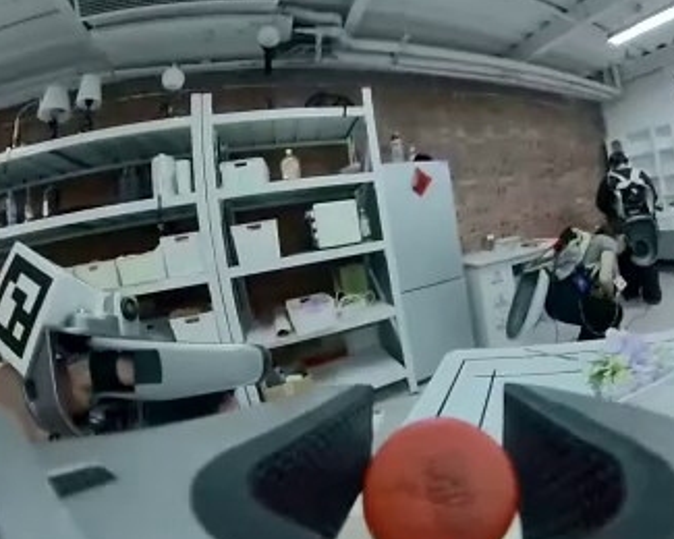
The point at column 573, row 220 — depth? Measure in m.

2.86

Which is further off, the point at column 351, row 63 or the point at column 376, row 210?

point at column 351, row 63

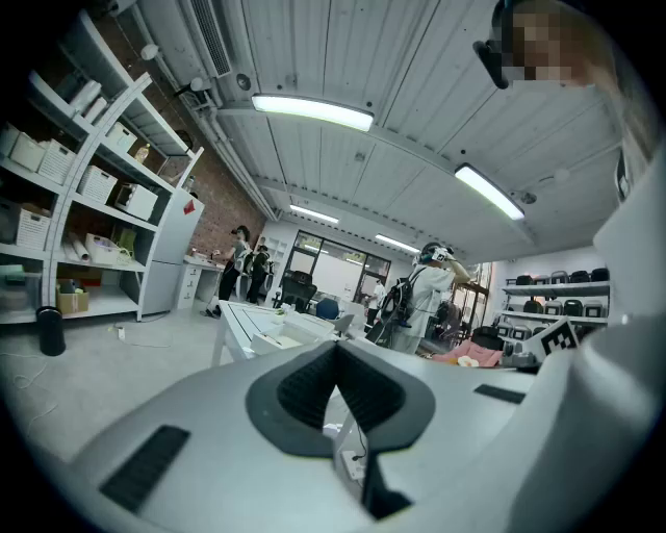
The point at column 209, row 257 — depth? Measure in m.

2.71

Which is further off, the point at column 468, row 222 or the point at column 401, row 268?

point at column 401, row 268

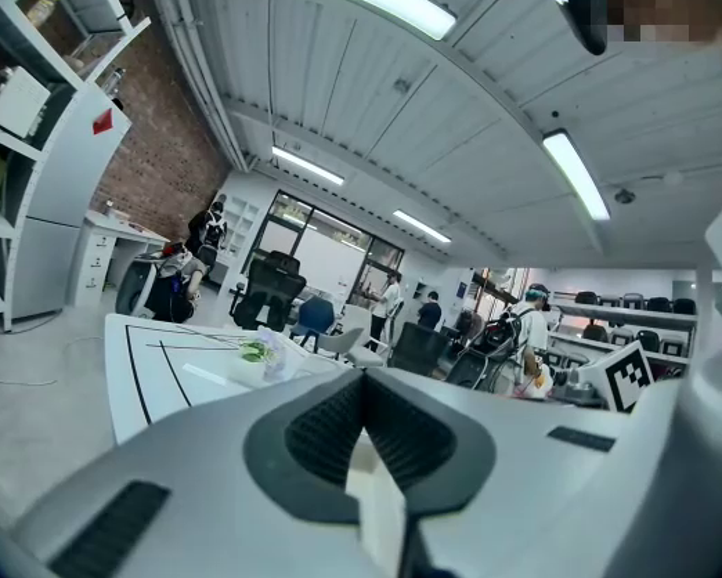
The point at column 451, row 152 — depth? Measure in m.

1.93

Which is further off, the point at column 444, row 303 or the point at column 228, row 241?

point at column 444, row 303

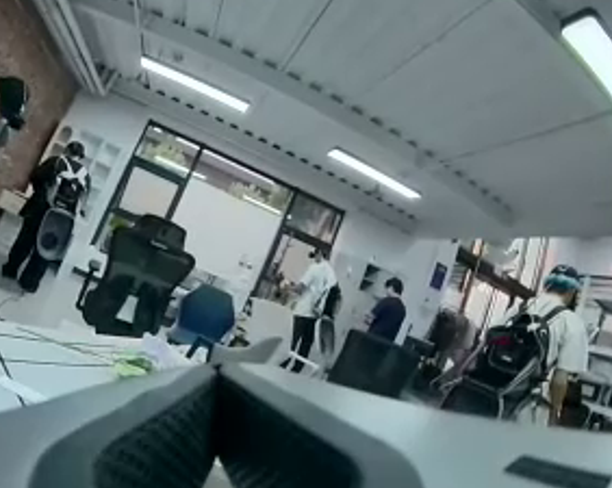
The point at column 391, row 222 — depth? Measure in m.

4.67

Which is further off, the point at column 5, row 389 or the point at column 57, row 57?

point at column 57, row 57

